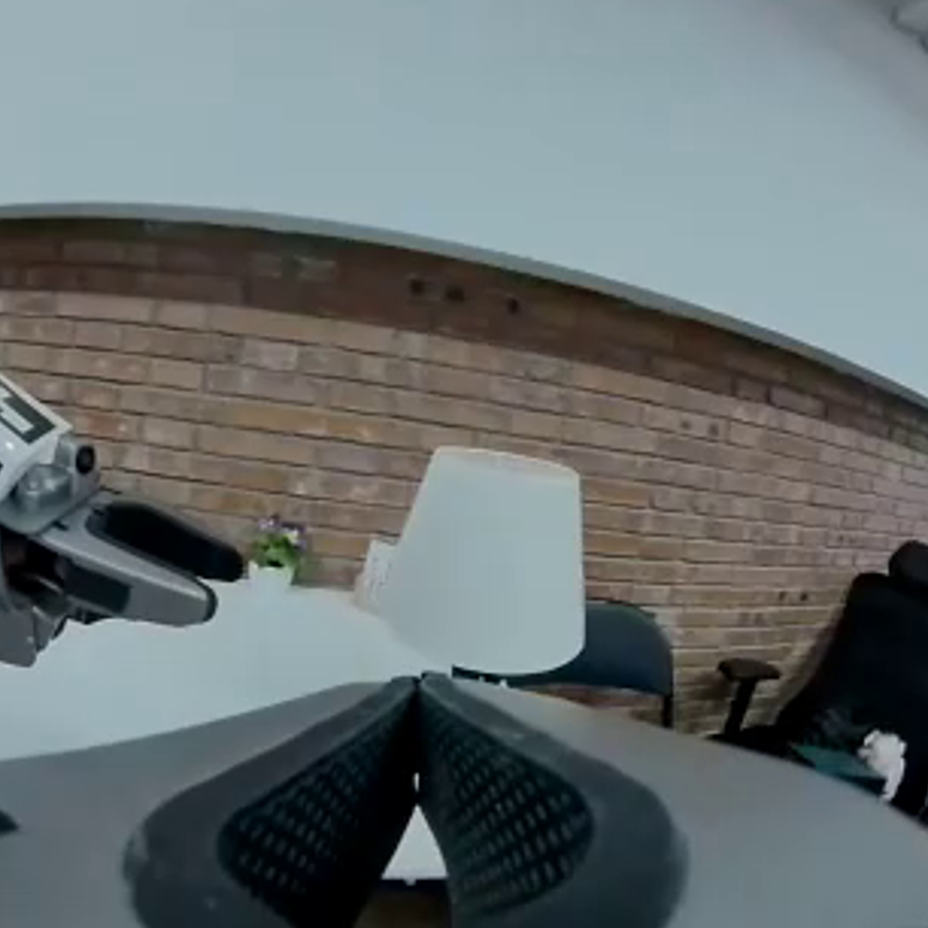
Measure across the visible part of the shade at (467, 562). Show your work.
Physical size ≈ 17.5 cm
Edge pixels: (392, 562), (580, 562)
Size in pixels = 580 - 392 = 188 px
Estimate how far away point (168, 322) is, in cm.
80.2
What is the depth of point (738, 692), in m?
0.989
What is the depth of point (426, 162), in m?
0.691
